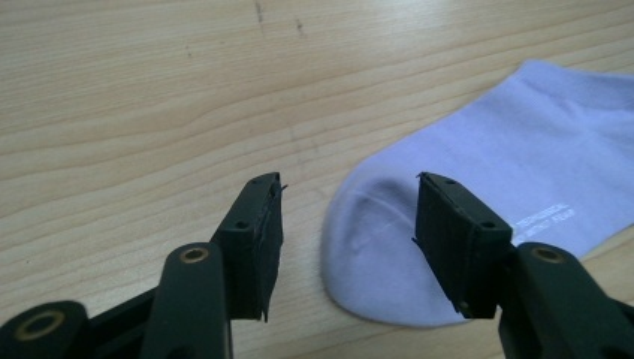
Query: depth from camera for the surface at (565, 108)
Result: 0.167 metres
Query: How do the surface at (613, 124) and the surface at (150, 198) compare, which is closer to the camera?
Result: the surface at (150, 198)
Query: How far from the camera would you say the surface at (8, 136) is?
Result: 0.154 metres
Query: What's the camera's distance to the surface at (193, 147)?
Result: 0.154 metres
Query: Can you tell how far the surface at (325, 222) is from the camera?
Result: 0.141 metres
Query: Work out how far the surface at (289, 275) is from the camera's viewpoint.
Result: 0.131 metres
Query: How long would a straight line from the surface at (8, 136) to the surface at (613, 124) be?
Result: 0.300 metres
